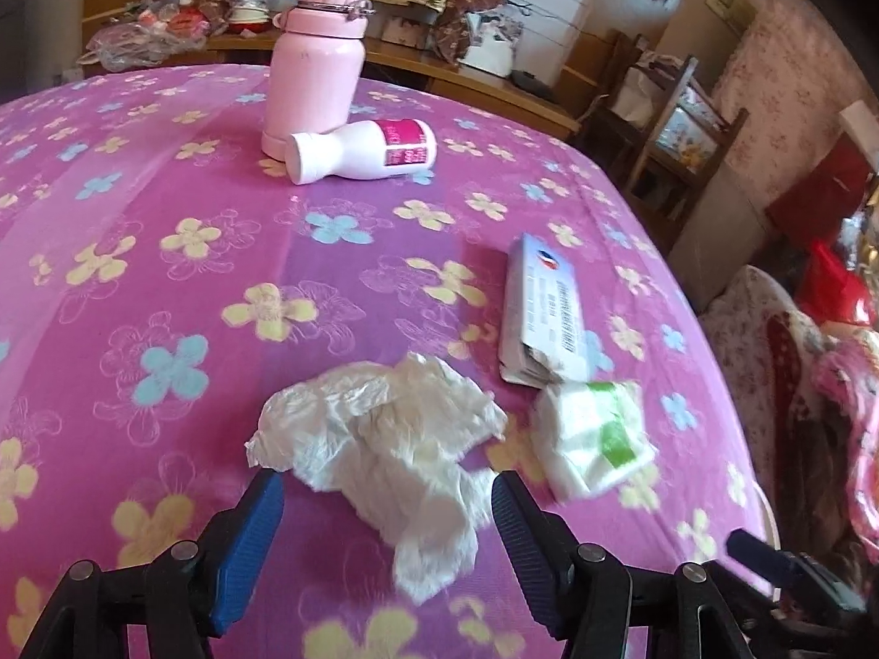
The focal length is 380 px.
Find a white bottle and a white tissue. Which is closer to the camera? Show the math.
White bottle: at (362, 150), depth ≈ 23.1 cm
White tissue: at (380, 434), depth ≈ 13.2 cm
Comparison: 13.2 < 23.1
Closer to the camera: white tissue
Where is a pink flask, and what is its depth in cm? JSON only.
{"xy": [301, 63], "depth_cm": 18.5}
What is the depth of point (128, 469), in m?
0.122
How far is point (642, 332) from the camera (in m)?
0.261
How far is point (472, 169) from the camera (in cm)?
32.9
